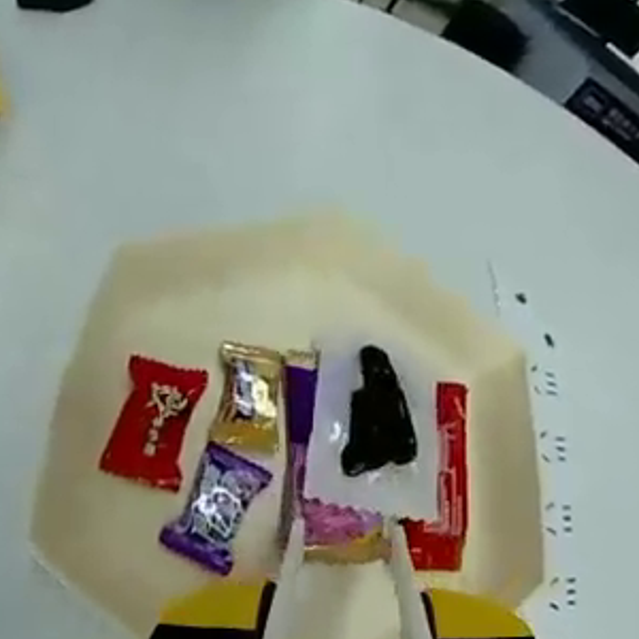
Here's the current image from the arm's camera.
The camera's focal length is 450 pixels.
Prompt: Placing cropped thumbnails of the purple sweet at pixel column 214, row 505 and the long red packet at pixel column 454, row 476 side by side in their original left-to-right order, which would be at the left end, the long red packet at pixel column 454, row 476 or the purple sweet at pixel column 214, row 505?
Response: the purple sweet

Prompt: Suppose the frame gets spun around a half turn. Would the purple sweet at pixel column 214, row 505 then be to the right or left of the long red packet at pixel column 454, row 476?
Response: right

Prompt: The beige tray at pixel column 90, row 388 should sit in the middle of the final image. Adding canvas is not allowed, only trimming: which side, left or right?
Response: right

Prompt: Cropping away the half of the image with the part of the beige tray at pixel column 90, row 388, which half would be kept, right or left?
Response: right

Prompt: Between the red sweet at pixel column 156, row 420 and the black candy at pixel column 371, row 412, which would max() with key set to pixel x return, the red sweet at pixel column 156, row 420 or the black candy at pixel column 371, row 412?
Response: the black candy

